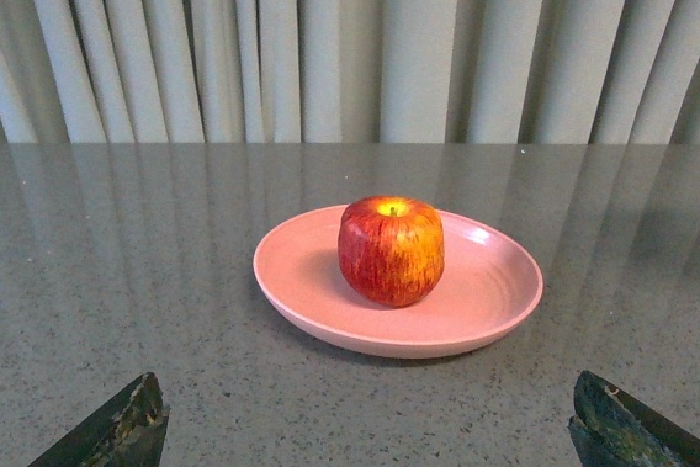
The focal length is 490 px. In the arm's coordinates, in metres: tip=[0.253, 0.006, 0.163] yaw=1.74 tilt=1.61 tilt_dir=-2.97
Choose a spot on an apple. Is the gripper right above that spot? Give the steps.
Apple: at (391, 250)
Where the gripper would land: below the picture
Gap right in the picture ≈ 0.039 m
Gap up in the picture ≈ 0.190 m
Picture right, in the arm's axes = (cos(yaw), sin(yaw)) = (cos(1.74), sin(1.74)) = (-0.168, 0.986)
Picture up, in the arm's axes = (-sin(yaw), cos(yaw)) = (-0.986, -0.168)
Move = gap right × picture right + gap up × picture up = 0.039 × (-0.168, 0.986) + 0.190 × (-0.986, -0.168) = (-0.194, 0.007) m
Target = tip + move = (0.253, 0.006) + (-0.194, 0.007) = (0.059, 0.013) m
Distance to move = √((-0.194)² + 0.007²) = 0.194 m
Lined up (within 0.02 m)? 0.194 ≥ 0.02, so no
